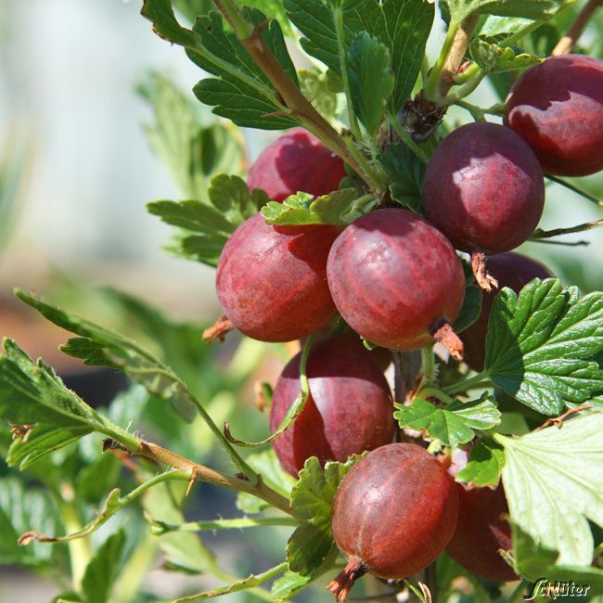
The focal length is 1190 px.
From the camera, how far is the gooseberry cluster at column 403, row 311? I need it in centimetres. 18.7 cm
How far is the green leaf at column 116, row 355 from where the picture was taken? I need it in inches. 7.5 in
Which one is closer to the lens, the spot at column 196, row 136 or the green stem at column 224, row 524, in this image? The green stem at column 224, row 524
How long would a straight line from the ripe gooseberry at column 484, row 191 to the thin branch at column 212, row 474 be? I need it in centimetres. 6.5 cm
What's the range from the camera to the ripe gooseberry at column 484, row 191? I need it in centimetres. 19.1 cm
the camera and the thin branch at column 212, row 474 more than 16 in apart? No
